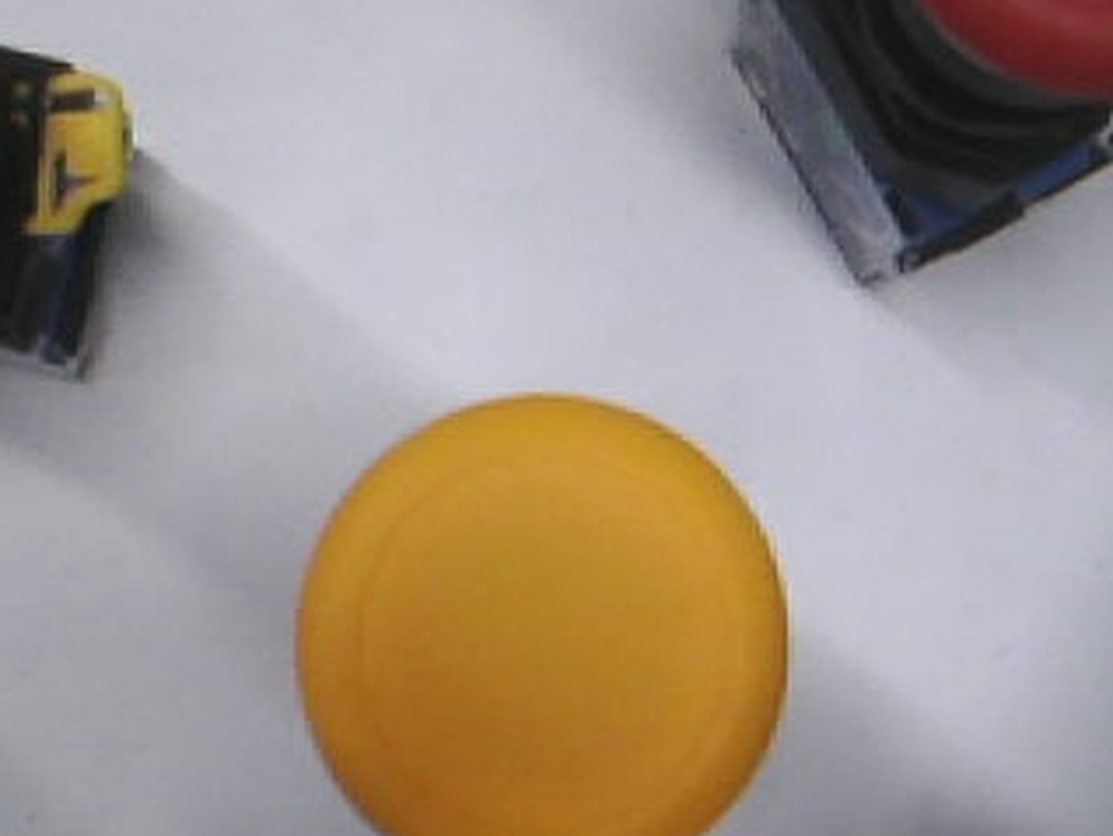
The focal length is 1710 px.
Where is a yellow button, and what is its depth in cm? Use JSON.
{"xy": [544, 617], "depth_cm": 13.0}
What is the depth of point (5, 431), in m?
0.202
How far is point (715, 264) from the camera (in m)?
0.207
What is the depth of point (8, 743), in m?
0.200
